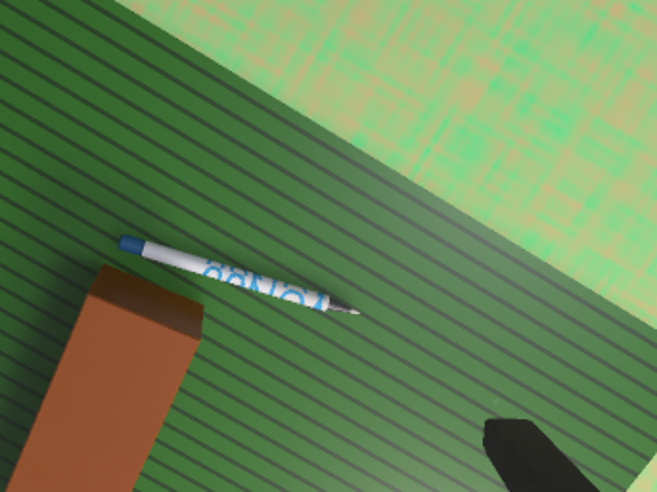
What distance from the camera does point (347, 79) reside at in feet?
1.075

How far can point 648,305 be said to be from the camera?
1.224 ft

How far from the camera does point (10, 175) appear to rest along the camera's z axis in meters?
0.320

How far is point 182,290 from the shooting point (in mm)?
344

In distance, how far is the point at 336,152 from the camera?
0.335 metres

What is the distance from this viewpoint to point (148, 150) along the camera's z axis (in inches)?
12.77

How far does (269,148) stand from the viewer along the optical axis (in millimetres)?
331
